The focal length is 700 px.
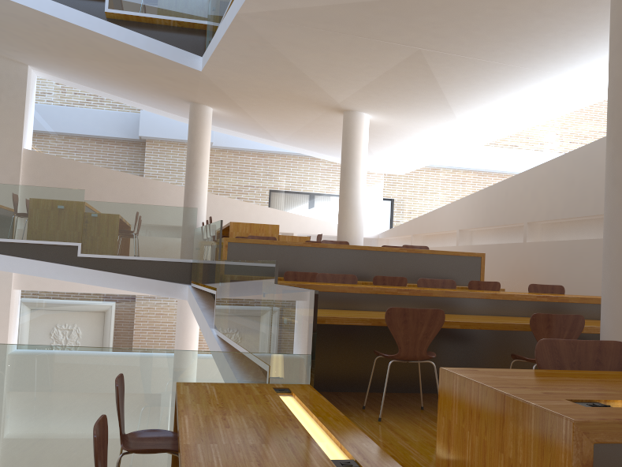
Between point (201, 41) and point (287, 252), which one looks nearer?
point (287, 252)

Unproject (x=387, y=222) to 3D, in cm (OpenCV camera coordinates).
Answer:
(169, -23, 1539)

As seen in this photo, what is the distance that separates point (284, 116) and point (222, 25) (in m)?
4.16

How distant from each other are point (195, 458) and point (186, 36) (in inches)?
365

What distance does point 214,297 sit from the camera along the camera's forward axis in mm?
9635

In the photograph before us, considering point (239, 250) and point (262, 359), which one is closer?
point (262, 359)

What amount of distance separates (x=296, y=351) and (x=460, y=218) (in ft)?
23.8

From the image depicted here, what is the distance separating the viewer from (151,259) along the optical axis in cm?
1023

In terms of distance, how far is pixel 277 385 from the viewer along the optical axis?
396 centimetres

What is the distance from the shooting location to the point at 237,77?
10.4 meters

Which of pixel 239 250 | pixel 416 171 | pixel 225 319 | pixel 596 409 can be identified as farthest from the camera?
pixel 416 171

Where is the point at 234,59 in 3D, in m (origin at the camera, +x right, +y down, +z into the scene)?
(-1.02, -2.33, 9.37)

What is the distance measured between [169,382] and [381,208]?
40.1 ft

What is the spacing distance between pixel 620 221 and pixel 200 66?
301 inches

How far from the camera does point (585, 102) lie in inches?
320

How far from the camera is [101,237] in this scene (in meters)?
10.1

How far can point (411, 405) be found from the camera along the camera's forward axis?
4798 mm

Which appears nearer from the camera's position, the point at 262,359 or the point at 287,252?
the point at 262,359

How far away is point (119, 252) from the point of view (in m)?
10.1

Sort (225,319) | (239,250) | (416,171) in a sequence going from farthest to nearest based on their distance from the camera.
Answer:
(416,171) → (239,250) → (225,319)

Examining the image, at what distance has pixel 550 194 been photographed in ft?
28.0

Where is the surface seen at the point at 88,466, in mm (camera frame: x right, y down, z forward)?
(-1234, 1294, 3903)

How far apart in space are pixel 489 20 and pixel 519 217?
333cm
